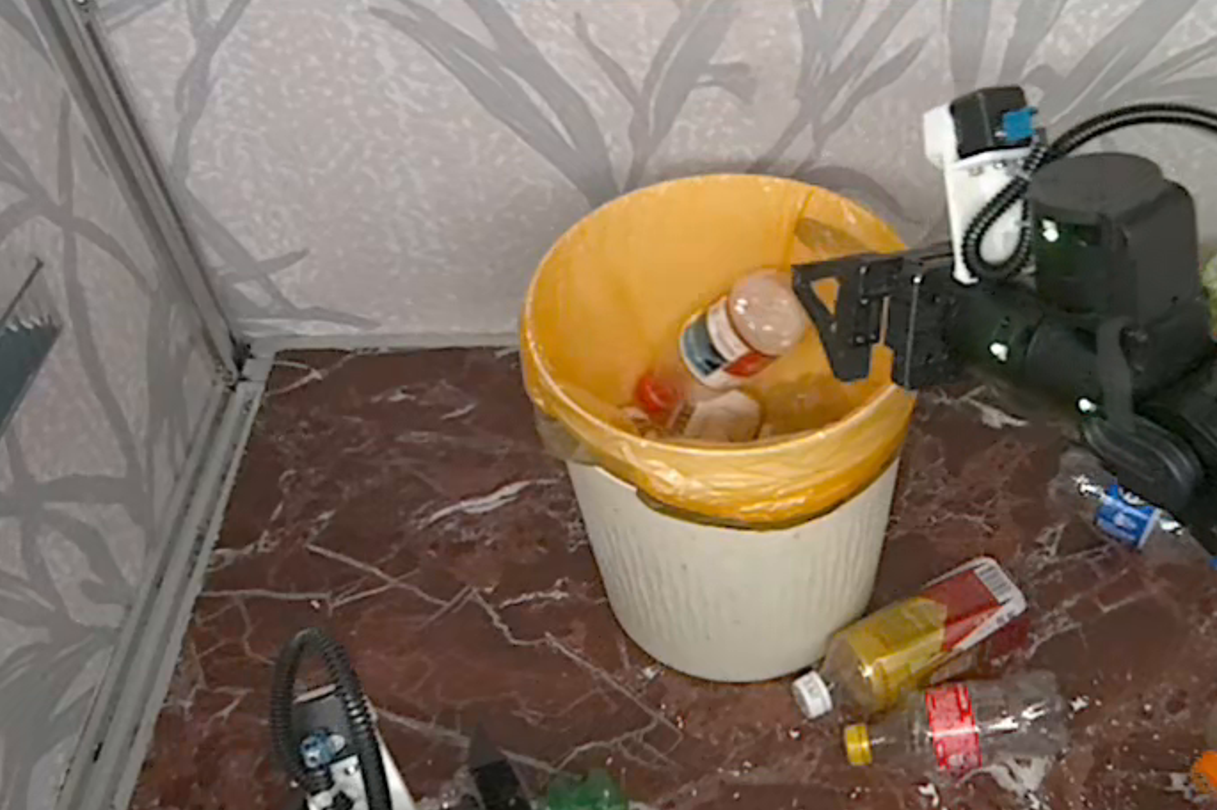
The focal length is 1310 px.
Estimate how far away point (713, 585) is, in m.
0.884
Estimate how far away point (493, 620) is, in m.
1.043
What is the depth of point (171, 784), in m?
0.955
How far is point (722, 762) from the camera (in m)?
0.961
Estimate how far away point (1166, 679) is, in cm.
100.8
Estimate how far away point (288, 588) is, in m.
1.059
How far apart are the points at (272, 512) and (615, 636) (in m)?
0.328
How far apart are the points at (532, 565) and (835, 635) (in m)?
0.267
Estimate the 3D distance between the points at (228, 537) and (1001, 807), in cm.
67.1
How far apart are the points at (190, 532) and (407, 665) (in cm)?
26.4
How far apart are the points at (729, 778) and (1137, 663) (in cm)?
32.9
